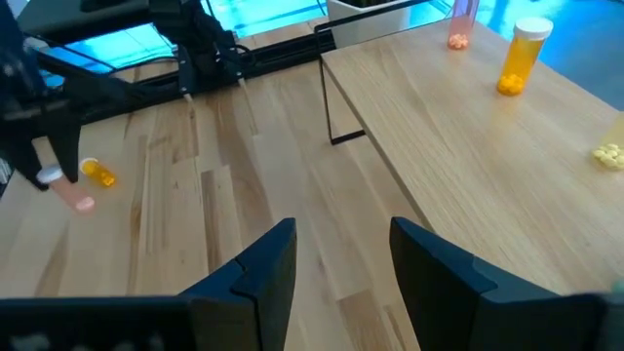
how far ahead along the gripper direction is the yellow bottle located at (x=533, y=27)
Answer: 181 mm
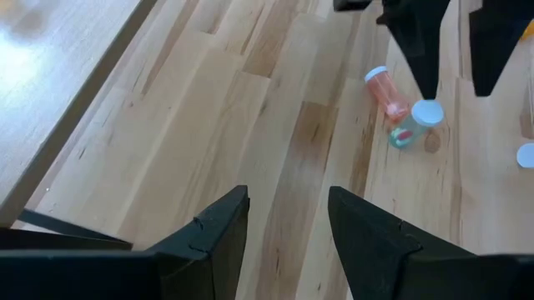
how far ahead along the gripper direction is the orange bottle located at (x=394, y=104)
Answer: 207 mm
